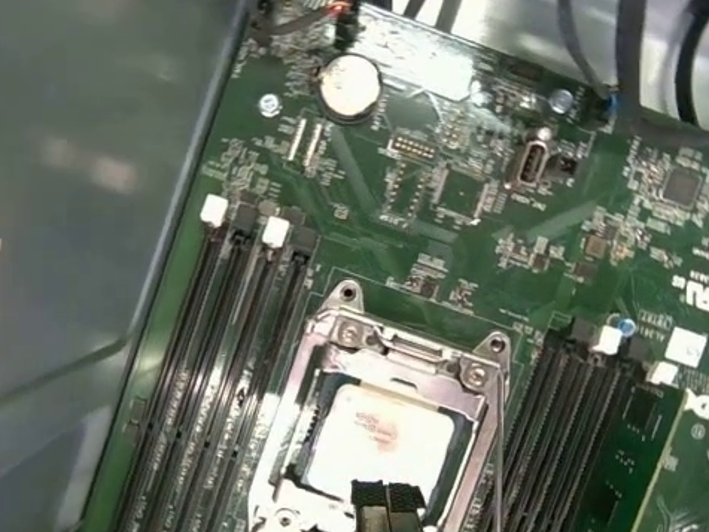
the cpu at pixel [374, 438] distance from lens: 0.204 meters
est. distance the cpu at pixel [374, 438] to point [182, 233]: 0.098 meters
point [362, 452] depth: 0.204 meters
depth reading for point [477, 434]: 0.208 meters
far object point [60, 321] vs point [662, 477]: Point [662, 477]
